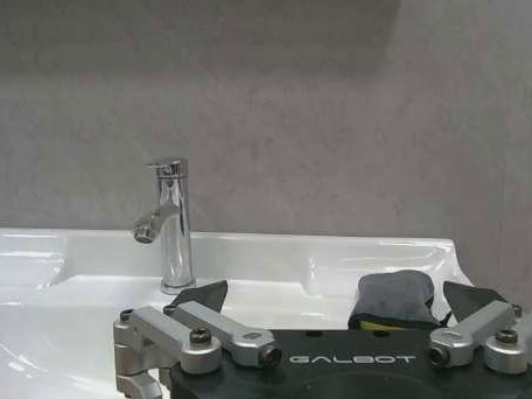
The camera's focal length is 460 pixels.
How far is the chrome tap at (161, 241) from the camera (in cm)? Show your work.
Actual size: about 19.2 cm
Edge pixels: (157, 161), (165, 293)
Size in pixels = sqrt((165 - 157)^2 + (293 - 161)^2) = 132 px
Depth = focal length * actual size / size in pixels = 460 * 19.2 / 132 = 66.9 cm
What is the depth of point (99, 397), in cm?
58.0
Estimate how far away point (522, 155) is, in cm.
68.2
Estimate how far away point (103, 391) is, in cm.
58.6
